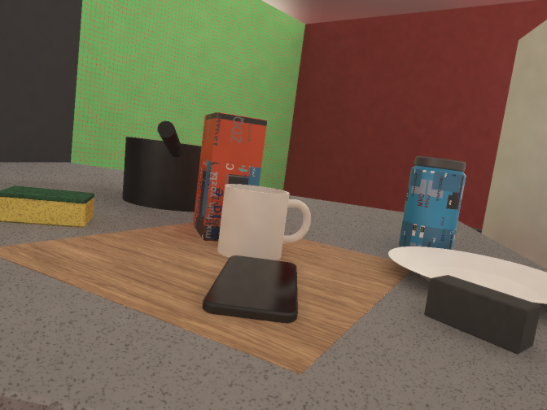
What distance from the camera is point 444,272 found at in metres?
0.51

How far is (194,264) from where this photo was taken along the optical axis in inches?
17.09

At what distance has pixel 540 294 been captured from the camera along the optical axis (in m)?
0.46

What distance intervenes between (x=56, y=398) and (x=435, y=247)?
534mm

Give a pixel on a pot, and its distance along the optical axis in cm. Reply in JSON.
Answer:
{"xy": [161, 172], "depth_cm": 73.1}

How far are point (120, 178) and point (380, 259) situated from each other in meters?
0.80

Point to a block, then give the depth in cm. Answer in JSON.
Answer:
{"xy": [483, 312], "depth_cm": 32.4}

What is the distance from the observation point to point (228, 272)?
395 mm

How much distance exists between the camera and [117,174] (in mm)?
1223

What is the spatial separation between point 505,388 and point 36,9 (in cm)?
137.2

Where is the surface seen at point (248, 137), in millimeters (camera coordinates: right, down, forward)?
(-32, -86, 540)

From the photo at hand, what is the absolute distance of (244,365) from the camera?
0.809 ft

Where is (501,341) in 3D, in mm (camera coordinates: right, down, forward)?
(175, 105, 314)

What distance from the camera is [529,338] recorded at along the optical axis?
31.3 cm

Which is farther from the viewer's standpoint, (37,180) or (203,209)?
(37,180)

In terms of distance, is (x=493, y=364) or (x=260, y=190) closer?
(x=493, y=364)

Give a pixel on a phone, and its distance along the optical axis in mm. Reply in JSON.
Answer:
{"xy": [255, 290], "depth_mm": 352}

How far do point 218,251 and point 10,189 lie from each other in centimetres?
27.0

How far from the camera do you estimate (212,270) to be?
1.385ft

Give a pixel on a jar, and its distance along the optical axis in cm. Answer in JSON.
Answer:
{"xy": [432, 202], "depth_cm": 60.5}

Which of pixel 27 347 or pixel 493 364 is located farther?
pixel 493 364
